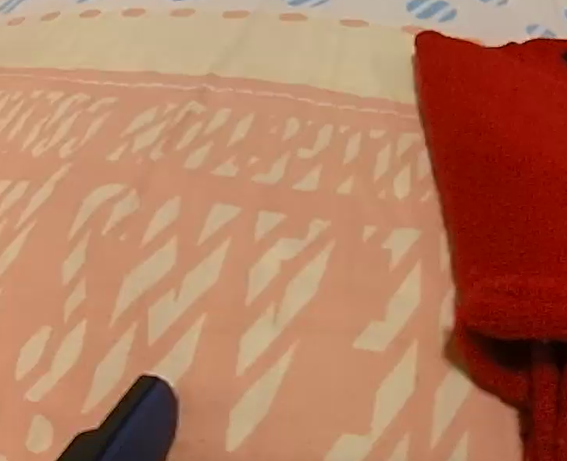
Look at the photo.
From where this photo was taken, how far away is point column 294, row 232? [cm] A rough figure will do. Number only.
13

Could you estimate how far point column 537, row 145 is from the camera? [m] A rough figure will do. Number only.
0.14

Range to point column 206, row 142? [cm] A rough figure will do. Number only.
16

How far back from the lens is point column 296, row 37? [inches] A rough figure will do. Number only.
8

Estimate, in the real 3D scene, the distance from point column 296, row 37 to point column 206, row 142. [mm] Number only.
83

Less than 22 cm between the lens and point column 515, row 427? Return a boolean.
True

